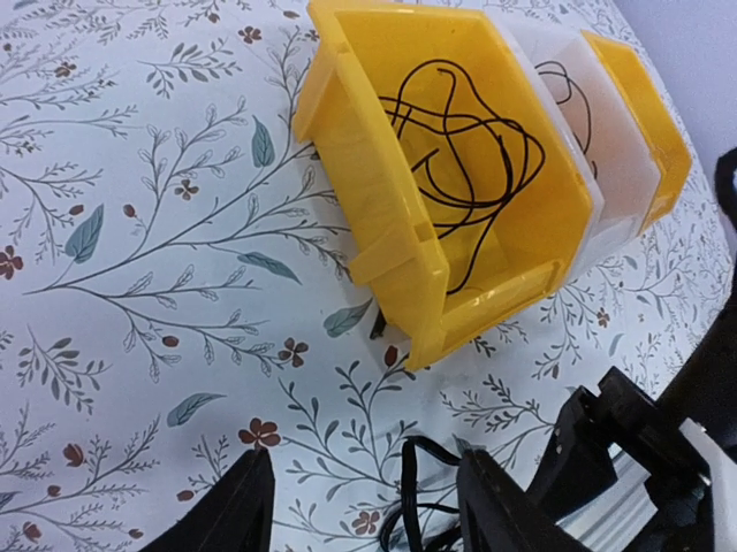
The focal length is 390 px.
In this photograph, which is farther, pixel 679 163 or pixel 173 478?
pixel 679 163

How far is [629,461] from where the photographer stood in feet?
0.888

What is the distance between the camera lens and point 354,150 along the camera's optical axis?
178 mm

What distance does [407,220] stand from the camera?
14.4cm

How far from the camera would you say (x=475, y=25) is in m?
0.200

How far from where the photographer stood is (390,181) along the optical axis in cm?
14.5

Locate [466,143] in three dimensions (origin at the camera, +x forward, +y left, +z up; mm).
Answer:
(243, -67, 84)

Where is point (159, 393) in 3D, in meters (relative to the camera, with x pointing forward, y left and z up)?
(0.166, 0.099, -0.059)

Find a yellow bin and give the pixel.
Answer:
[461,197]

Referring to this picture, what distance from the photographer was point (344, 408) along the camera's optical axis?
198 mm

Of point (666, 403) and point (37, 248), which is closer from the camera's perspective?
point (666, 403)

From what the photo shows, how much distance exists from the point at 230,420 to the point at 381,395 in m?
0.081

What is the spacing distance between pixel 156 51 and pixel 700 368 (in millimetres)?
341

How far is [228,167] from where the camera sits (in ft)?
0.668

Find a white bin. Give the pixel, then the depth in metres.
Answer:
(599, 138), 0.266 metres

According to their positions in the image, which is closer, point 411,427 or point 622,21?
point 411,427

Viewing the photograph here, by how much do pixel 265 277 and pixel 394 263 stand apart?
7.2 centimetres

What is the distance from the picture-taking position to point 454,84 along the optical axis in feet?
0.748

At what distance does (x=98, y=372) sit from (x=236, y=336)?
7.4cm
